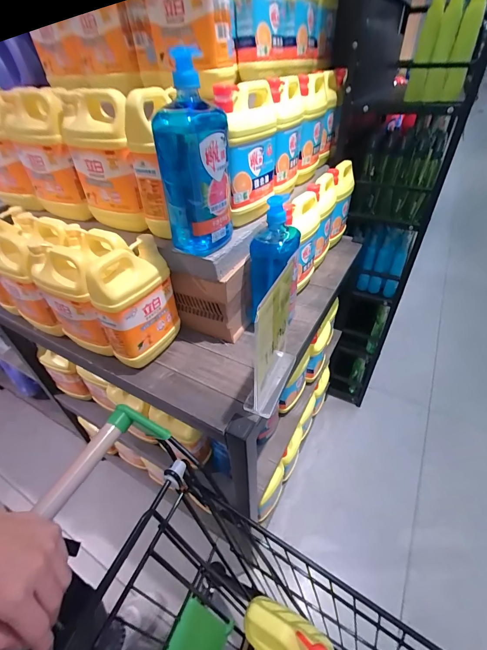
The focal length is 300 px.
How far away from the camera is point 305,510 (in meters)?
1.190

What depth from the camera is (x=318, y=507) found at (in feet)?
3.948

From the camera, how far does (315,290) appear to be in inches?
31.23

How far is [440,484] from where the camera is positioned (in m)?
1.220

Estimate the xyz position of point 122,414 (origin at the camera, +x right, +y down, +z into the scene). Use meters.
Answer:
(-0.170, 0.127, 0.428)

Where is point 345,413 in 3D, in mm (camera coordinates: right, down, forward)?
(499, 433, 1491)

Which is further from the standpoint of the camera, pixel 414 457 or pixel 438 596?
pixel 414 457

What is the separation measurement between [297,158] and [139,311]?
51.1cm

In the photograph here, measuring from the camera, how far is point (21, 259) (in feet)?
1.908

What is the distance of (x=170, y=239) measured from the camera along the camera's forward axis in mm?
581

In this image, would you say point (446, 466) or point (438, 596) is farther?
point (446, 466)

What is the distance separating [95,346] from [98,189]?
0.304 meters

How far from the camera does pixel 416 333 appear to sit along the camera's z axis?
190.9 cm

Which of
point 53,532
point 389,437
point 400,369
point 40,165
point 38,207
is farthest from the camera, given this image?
point 400,369

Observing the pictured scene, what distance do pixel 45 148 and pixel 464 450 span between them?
1.701 meters

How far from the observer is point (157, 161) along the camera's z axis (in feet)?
1.568

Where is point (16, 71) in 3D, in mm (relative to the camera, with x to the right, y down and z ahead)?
(-572, -640, 765)

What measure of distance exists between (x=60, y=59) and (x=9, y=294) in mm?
564

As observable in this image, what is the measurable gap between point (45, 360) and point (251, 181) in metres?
0.808

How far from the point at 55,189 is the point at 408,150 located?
35.76 inches

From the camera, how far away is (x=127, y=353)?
0.557m

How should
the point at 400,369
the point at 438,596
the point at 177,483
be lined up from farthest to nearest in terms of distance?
the point at 400,369 → the point at 438,596 → the point at 177,483

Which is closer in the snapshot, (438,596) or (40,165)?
(40,165)
